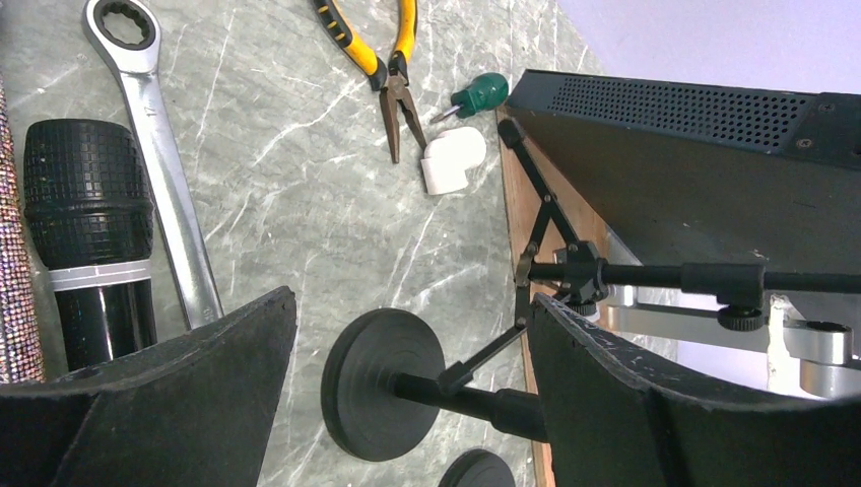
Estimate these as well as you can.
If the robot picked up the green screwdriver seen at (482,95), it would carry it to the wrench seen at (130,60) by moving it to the left in the frame.
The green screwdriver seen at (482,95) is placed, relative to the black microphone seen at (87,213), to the right in this shot.
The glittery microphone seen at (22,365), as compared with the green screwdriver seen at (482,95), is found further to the left in the image.
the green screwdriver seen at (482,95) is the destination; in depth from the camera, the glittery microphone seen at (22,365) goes farther
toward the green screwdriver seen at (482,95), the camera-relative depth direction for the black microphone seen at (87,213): farther
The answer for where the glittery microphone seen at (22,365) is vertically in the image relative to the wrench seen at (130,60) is down.
